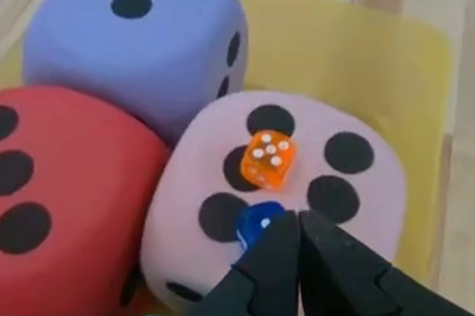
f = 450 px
the tiny orange die at (269, 159) real width ... 1.5 cm
